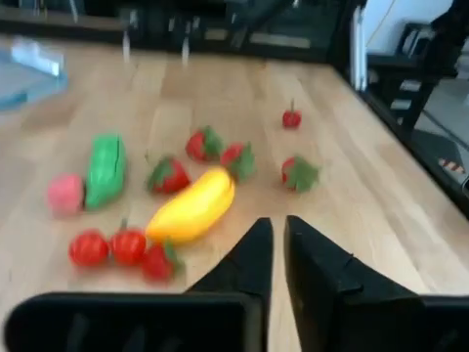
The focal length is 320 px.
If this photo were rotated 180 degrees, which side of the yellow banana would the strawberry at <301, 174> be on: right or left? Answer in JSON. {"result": "left"}
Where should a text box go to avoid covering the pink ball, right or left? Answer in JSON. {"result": "right"}
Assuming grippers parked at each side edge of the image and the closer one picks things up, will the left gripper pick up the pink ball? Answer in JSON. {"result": "yes"}
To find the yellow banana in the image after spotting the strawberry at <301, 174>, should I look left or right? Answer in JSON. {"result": "left"}
